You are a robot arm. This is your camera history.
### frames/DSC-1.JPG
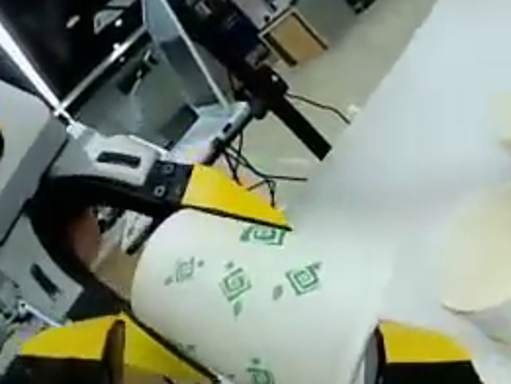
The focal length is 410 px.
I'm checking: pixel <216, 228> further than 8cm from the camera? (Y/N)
Y.
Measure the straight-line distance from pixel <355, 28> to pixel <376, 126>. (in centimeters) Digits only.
435.0
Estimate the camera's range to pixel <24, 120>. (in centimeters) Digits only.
17.6
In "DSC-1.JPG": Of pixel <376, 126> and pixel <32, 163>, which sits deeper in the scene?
pixel <376, 126>
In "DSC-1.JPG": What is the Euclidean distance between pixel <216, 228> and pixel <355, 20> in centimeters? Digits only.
515.8
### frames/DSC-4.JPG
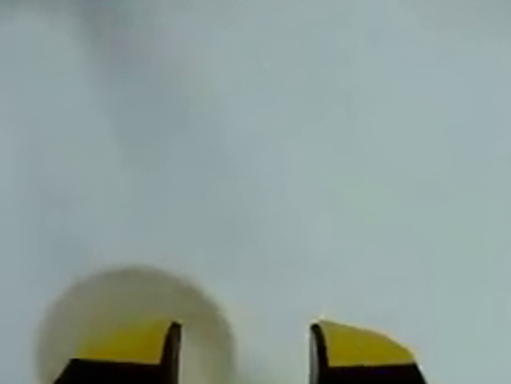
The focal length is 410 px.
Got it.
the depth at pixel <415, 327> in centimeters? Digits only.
25.7
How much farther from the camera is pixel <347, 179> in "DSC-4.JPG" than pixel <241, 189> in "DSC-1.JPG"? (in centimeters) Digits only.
12.5
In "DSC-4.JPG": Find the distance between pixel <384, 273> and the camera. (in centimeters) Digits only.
27.3
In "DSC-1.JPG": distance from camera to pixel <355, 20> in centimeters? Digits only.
468.6
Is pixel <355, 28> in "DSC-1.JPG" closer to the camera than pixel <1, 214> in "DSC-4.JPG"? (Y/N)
N.
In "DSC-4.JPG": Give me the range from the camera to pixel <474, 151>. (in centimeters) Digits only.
33.8
